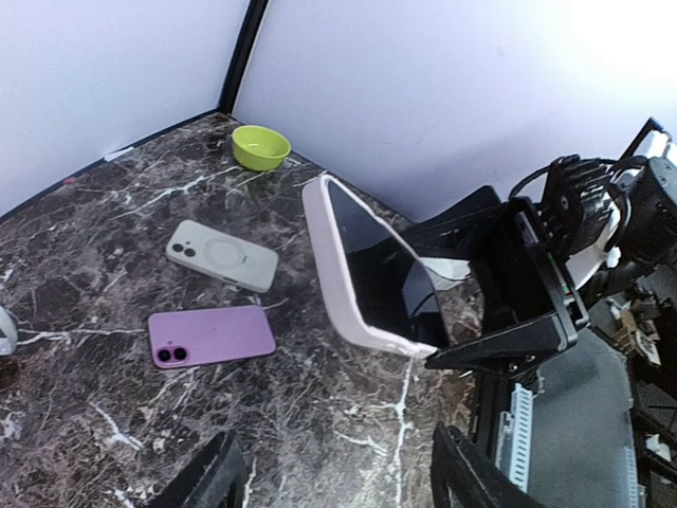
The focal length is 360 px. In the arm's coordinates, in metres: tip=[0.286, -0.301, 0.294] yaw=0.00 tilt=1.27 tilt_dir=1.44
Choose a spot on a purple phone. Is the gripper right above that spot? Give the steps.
Purple phone: pixel (207, 336)
Going straight down, the gripper lands: below the picture
Offset right in the picture ≈ -0.043 m
Offset up in the picture ≈ 0.197 m
Picture right, in the arm's axes = (cos(yaw), sin(yaw)) = (cos(0.00), sin(0.00)) = (1.000, 0.000)
Picture up, in the arm's axes = (-sin(yaw), cos(yaw)) = (0.000, 1.000)
Move = offset right × picture right + offset up × picture up = -0.043 × (1.000, 0.000) + 0.197 × (0.000, 1.000) = (-0.043, 0.197) m
New position = tip + move = (0.286, -0.301) + (-0.043, 0.197) = (0.243, -0.104) m
Length of the move = √((-0.043)² + 0.197²) = 0.202 m
Lined up (within 0.02 m)? 0.202 ≥ 0.02, so no
